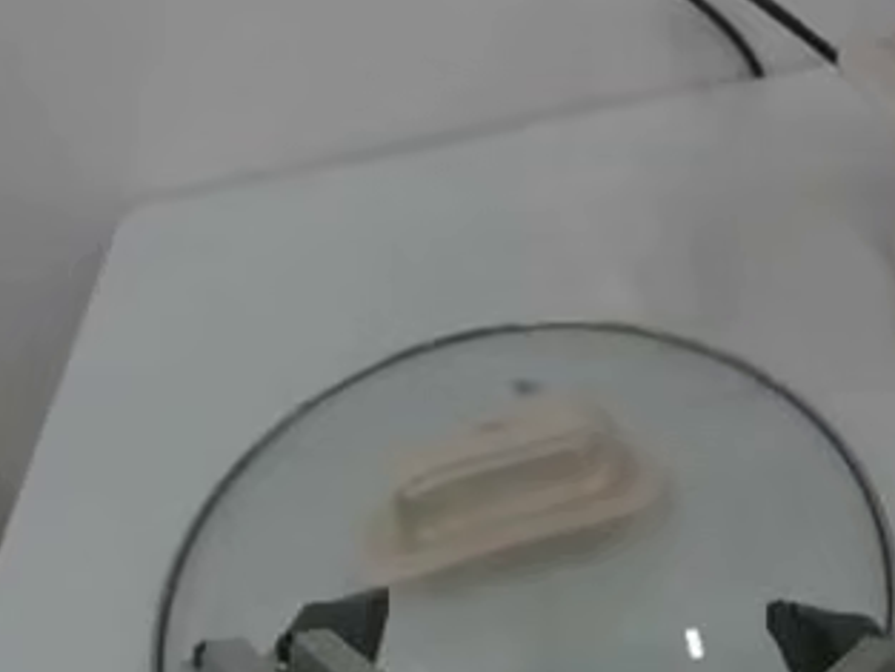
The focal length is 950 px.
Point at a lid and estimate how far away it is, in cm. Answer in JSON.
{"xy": [587, 487], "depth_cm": 34.7}
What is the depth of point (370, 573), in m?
0.342
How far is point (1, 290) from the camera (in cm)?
65.9
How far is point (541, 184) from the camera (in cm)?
59.0
